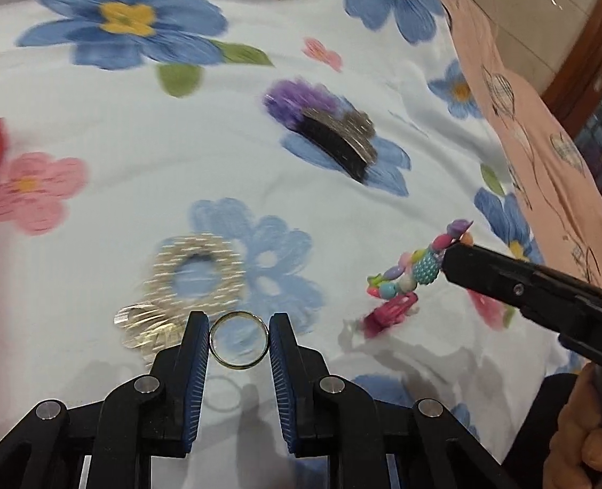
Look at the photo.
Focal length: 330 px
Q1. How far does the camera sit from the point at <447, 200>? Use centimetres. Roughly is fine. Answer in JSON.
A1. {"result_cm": 38}

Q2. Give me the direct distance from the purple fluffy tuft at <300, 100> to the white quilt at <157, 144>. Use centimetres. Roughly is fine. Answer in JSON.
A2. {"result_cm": 16}

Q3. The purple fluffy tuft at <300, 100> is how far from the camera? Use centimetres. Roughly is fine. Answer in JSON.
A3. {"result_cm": 33}

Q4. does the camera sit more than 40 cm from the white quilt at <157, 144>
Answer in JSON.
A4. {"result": false}

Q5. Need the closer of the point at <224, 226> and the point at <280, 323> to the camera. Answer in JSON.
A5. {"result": "point at <280, 323>"}

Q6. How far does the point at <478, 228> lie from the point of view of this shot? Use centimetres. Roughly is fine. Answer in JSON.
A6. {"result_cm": 38}

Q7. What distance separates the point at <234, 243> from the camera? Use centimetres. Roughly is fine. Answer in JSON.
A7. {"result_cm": 22}

